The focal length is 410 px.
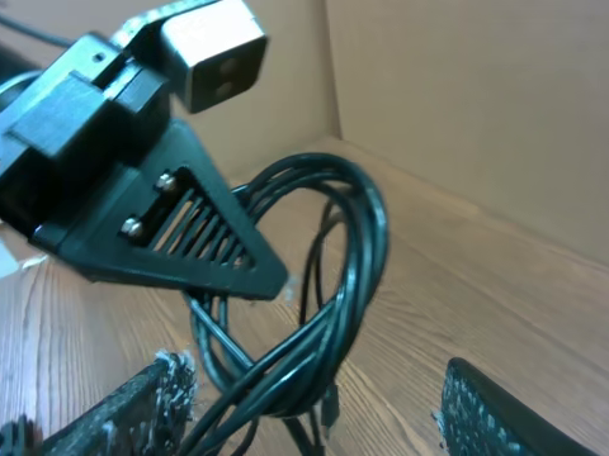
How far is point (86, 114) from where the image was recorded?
126 mm

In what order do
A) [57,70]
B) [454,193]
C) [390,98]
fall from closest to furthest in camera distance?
[57,70], [454,193], [390,98]

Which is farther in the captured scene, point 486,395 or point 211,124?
point 211,124

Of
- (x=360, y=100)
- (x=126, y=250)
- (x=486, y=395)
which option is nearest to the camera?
(x=486, y=395)

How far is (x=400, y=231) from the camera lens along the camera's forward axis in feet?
2.342

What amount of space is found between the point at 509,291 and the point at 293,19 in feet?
2.425

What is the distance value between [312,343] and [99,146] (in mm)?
94

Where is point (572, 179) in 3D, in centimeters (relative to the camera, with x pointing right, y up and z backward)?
(37.6, 6.8, -55.6)

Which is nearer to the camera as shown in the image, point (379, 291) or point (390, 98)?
point (379, 291)

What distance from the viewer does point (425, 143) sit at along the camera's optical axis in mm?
791

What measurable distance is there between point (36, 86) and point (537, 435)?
0.147 meters

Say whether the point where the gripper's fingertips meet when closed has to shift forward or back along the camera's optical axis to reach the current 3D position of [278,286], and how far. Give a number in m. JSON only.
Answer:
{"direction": "forward", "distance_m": 0.076}

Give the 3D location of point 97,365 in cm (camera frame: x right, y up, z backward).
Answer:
(-29.5, -19.6, -59.8)

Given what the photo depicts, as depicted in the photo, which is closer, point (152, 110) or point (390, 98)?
point (152, 110)

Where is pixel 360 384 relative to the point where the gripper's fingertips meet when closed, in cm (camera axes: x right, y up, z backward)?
(6.4, -15.3, -39.6)

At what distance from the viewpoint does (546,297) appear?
54.0cm

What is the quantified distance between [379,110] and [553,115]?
38.9 centimetres

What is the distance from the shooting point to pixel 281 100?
991 mm

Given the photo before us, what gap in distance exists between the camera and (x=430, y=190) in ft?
2.613

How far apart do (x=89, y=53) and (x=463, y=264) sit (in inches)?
23.19

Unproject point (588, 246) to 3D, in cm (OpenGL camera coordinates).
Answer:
(41.3, -2.7, -57.7)

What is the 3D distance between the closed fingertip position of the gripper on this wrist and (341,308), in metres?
0.037

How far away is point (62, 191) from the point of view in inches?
5.38

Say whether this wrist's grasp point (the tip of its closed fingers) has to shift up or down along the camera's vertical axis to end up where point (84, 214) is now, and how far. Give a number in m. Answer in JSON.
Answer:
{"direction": "up", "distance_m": 0.039}

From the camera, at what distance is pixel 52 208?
0.455 ft

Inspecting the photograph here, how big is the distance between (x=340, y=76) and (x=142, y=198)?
0.879 metres

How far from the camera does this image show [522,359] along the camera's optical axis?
0.474m
